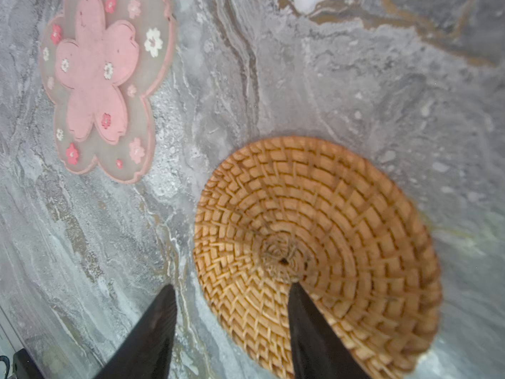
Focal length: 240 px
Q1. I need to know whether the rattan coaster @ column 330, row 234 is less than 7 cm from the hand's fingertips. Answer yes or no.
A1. yes

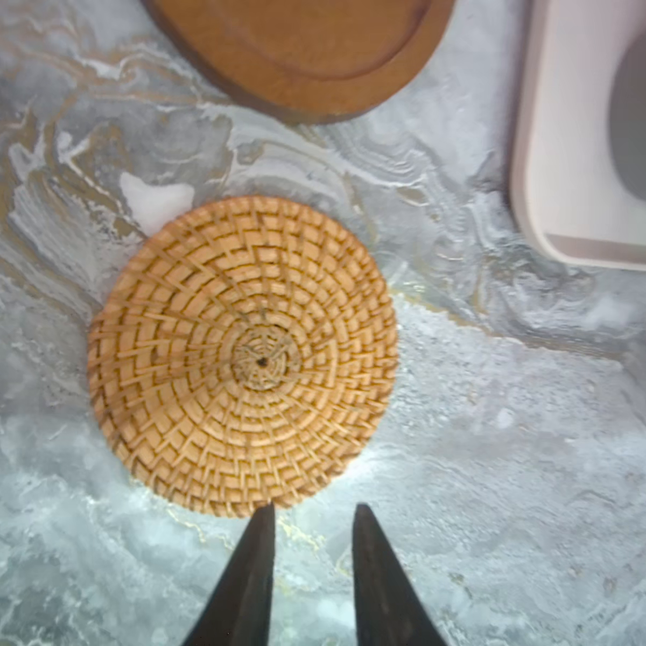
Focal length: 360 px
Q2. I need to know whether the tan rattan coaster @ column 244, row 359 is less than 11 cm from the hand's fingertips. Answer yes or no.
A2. yes

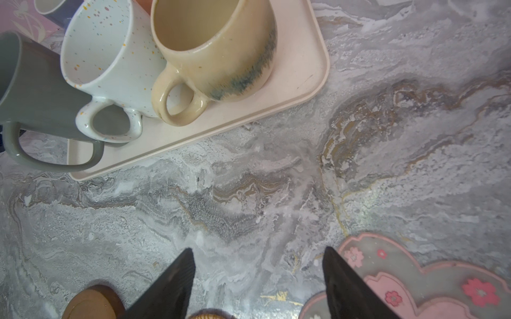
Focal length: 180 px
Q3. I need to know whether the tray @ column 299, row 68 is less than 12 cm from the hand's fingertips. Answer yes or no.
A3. no

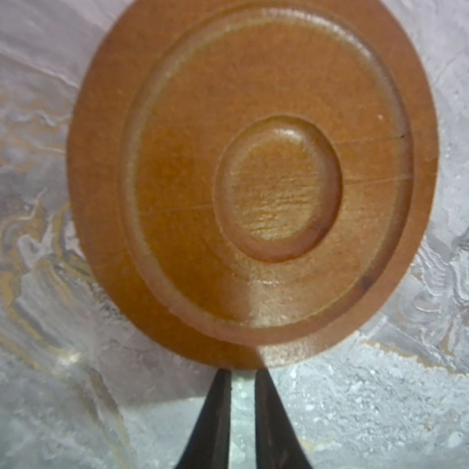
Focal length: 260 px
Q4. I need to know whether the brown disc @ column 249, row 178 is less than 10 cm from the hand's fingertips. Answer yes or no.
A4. yes

